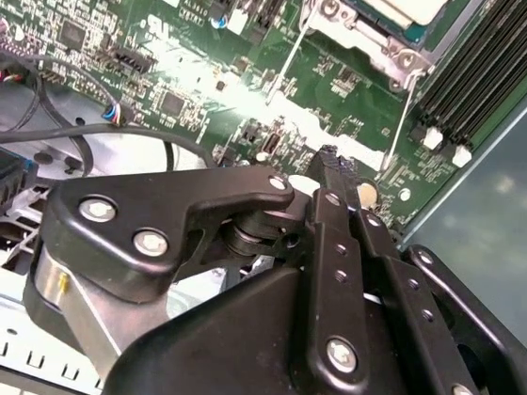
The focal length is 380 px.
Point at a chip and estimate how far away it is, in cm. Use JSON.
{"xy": [71, 36], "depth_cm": 19.2}
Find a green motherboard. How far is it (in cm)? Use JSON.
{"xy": [203, 89], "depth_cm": 20.4}
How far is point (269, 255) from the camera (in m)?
0.113
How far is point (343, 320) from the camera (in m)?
0.070
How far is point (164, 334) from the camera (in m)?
0.058
